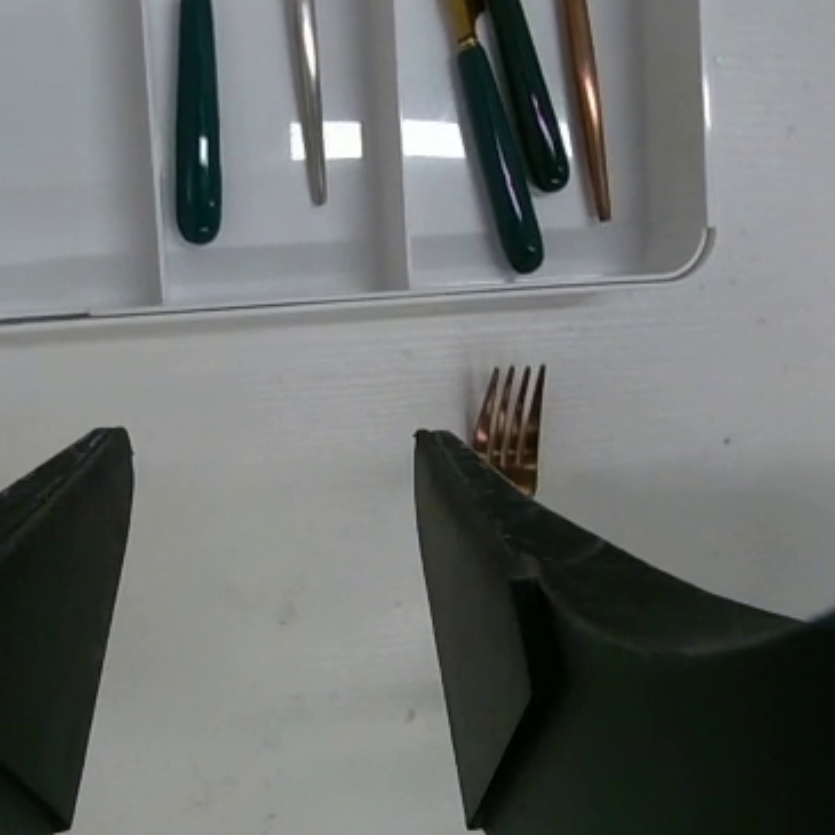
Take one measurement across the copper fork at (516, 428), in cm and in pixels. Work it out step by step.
Real size ≈ 2.5 cm
Edges: (475, 425), (539, 430)
Apparent size = √((539 − 475)² + (430 − 425)²) = 64 px
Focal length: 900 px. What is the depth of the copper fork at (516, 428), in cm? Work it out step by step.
Depth = focal length × real size ÷ apparent size = 900 × 2.5 ÷ 64 = 35.2 cm
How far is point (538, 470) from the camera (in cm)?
34.2
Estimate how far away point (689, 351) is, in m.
0.347
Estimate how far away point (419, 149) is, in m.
0.321
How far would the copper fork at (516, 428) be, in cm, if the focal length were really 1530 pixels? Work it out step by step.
Depth = focal length × real size ÷ apparent size = 1530 × 2.5 ÷ 64 = 59.8 cm
